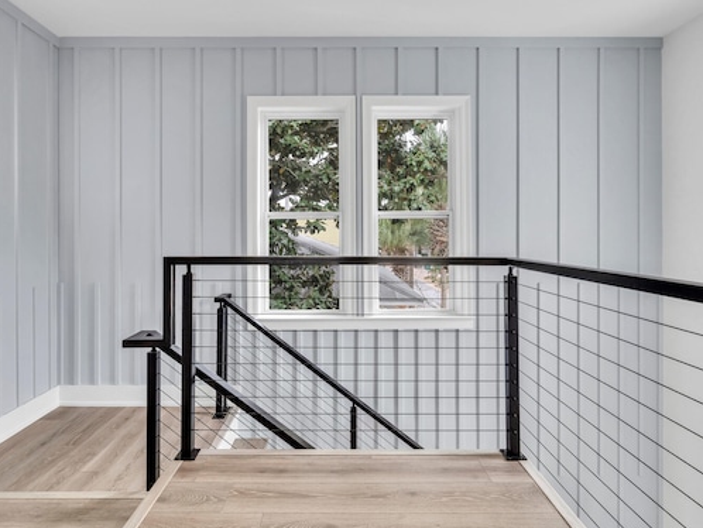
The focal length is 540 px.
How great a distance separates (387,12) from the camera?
337 centimetres

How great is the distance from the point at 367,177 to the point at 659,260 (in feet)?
7.25

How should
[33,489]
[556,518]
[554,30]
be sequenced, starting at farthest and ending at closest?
[554,30], [33,489], [556,518]

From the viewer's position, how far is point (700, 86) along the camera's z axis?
11.4 feet

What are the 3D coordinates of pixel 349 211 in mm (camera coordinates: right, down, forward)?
(-15, -383, 3878)

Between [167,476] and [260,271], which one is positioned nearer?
[167,476]

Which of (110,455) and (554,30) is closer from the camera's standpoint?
(110,455)

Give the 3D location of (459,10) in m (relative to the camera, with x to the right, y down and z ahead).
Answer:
(0.68, -1.61, 3.36)

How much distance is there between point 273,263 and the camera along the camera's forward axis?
2.41 metres

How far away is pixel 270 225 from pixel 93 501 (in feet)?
7.26

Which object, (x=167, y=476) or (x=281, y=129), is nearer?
(x=167, y=476)

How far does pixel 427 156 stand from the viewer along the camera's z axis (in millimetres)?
3954

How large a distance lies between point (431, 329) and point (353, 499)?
2002 millimetres

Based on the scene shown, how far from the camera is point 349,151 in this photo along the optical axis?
152 inches

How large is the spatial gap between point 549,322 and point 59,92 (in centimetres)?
387

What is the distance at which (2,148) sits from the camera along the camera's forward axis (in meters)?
3.20

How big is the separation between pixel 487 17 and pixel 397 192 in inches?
51.7

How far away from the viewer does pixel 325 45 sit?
379 centimetres

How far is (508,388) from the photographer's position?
2.36 meters

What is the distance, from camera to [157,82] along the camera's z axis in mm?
3816

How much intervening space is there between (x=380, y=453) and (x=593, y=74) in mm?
3094

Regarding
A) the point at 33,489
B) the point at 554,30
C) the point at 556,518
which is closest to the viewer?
the point at 556,518

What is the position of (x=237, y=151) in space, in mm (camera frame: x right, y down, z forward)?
(-815, -807, 3853)
